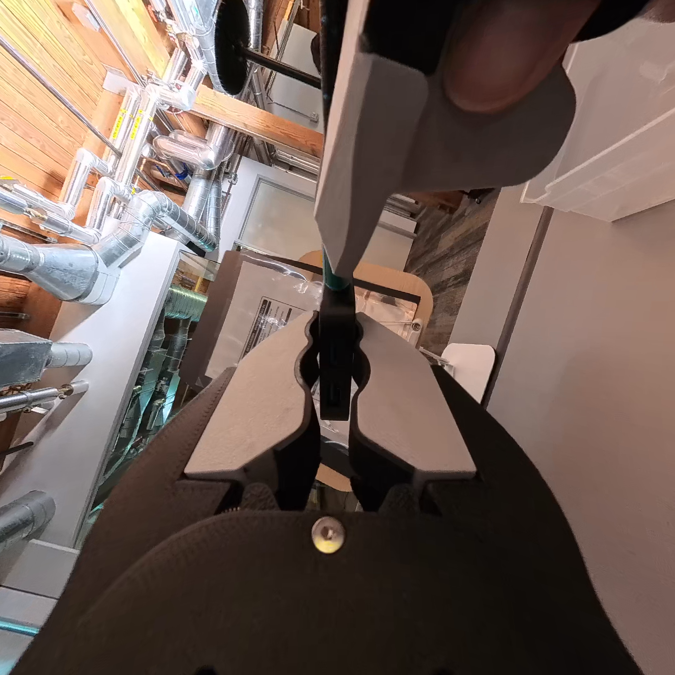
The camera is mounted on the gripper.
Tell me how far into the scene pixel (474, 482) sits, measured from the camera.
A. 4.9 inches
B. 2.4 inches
B.

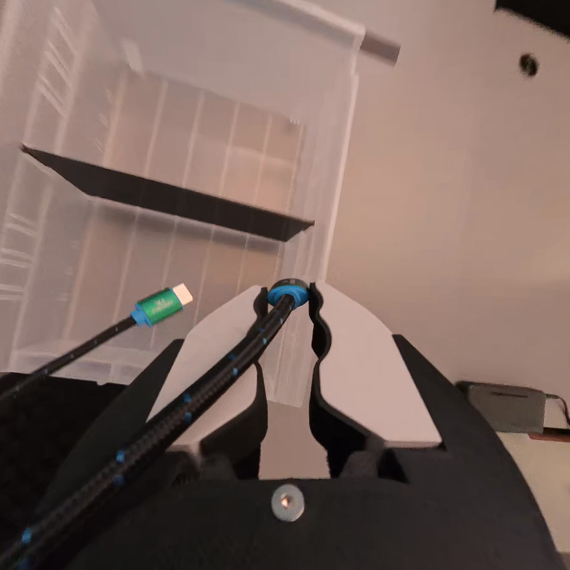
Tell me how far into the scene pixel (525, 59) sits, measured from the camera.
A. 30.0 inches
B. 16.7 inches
B.

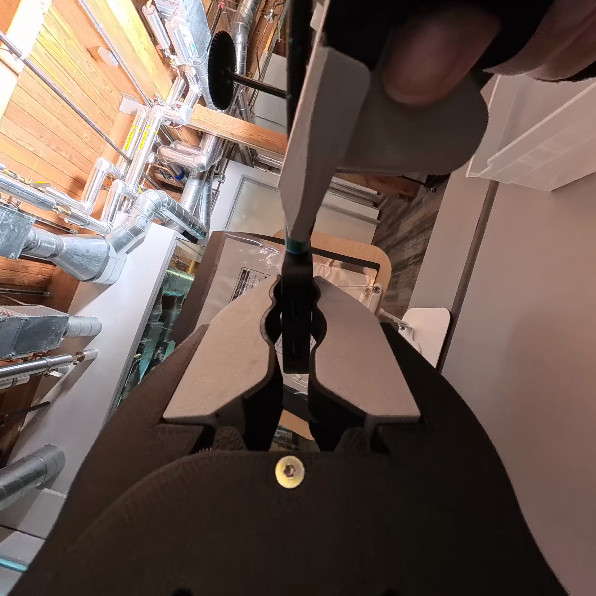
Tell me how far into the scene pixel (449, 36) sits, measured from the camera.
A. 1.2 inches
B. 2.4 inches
B.

